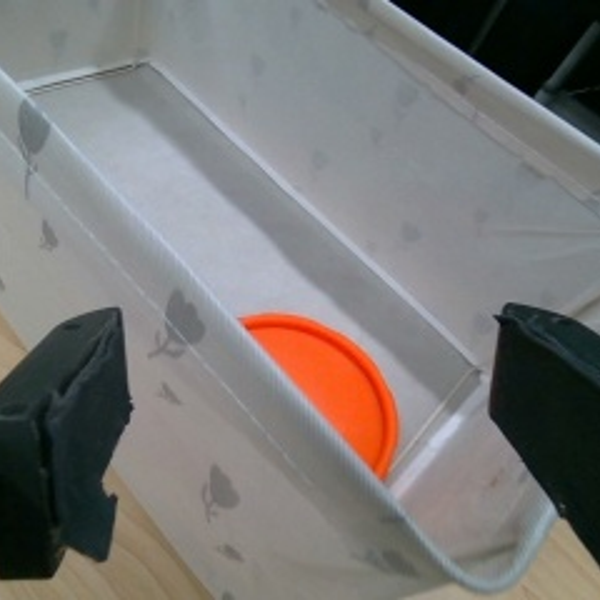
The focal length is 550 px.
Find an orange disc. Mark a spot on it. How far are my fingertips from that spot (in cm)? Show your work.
Where the fingertips would meet: pixel (309, 331), depth: about 11.2 cm
Orange disc: pixel (326, 386), depth: about 39.1 cm
Ahead = object depth - fingertip depth = 39.1 - 11.2 = 27.9 cm
Right of the fingertips: about 3.4 cm
Down from the fingertips: about 5.6 cm
Straight-line distance = sqrt(ahead^2 + right^2 + down^2) = sqrt(27.9^2 + 3.4^2 + 5.6^2) = 28.7 cm
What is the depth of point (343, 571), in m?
0.18
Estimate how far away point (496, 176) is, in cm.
37.3
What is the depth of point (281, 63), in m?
0.46
